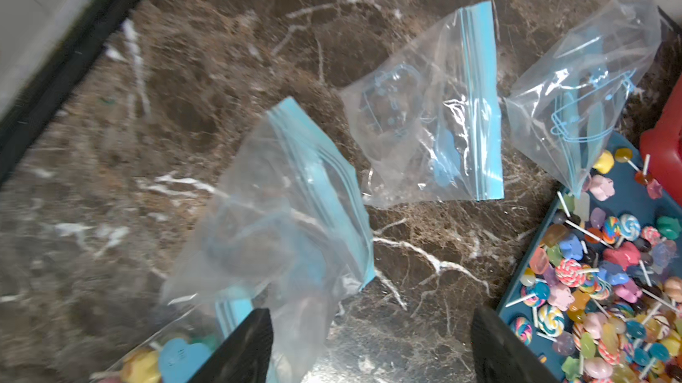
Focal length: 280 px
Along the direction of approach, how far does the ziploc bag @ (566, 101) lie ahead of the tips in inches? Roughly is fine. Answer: 5 inches or so.
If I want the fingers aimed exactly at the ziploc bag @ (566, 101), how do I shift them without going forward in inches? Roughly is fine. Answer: Move 6 inches right and 1 inch up.
